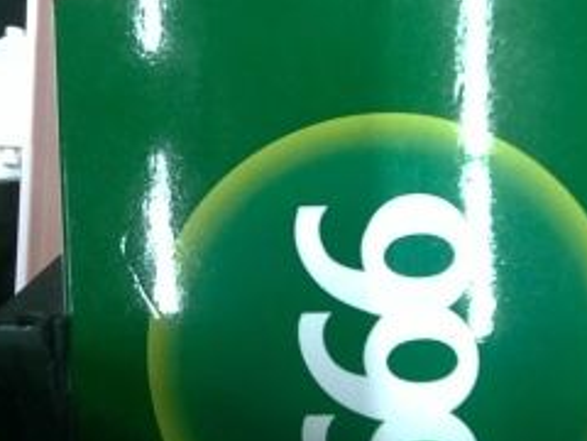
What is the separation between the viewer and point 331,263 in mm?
64

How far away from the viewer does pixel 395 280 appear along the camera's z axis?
64 mm

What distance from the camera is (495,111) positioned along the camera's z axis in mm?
62

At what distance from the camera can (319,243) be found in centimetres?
6.4

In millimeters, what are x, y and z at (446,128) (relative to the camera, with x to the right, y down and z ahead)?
(18, -11, 62)

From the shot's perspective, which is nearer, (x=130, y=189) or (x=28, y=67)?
(x=130, y=189)

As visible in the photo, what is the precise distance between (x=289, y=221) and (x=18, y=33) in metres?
0.141

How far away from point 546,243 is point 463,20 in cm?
2.8

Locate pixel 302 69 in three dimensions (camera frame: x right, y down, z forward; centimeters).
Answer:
(0.1, -1.8, 6.3)

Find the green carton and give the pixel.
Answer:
(380, 238)

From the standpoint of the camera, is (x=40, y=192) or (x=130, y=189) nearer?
(x=130, y=189)

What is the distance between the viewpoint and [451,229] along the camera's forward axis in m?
0.063

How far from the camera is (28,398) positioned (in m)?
0.069

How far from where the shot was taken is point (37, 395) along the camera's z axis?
69 mm

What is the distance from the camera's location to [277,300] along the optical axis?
0.065m
